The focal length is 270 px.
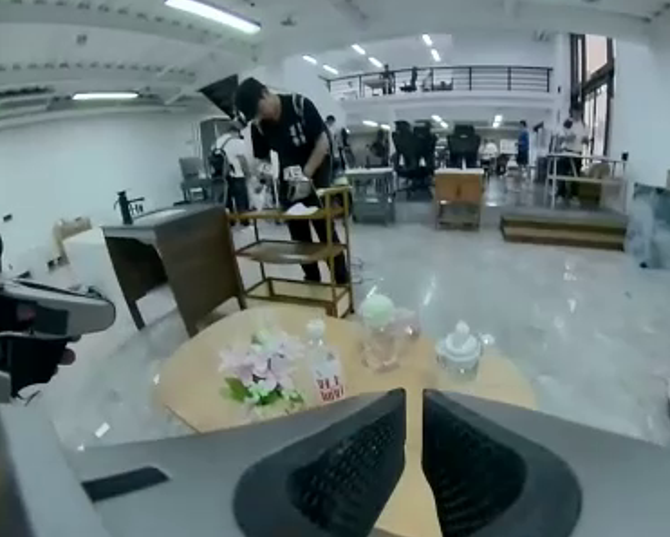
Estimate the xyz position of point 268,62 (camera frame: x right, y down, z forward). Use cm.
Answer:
(-119.3, -307.5, 367.4)

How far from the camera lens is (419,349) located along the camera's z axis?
0.69m

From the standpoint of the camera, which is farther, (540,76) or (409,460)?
(540,76)

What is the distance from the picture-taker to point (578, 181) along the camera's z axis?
9.070 ft

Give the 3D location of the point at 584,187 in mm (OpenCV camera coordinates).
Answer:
(3554, -1211, 2777)

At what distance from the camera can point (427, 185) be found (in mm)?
4073

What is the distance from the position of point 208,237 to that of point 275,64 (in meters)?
3.60

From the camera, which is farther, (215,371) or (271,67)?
(271,67)

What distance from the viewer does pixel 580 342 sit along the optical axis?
1.03 meters

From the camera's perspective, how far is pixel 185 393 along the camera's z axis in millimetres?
672

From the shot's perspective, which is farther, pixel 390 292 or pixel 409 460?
pixel 390 292

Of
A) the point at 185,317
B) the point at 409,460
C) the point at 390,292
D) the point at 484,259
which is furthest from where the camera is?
the point at 484,259

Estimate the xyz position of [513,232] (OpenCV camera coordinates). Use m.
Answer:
(1.941, -0.399, 2.537)

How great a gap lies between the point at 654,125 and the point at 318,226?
379.1 centimetres

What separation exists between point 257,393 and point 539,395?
42.28 inches

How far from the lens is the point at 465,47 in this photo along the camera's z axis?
349.2 centimetres

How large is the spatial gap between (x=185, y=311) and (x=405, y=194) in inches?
139.29

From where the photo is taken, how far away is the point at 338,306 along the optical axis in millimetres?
1655

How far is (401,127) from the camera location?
3.65m

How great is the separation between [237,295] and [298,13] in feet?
10.65

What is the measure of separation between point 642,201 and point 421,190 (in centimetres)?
310.3

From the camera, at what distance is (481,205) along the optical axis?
2870 millimetres

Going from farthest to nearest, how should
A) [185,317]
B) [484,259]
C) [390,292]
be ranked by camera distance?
[484,259] > [390,292] > [185,317]
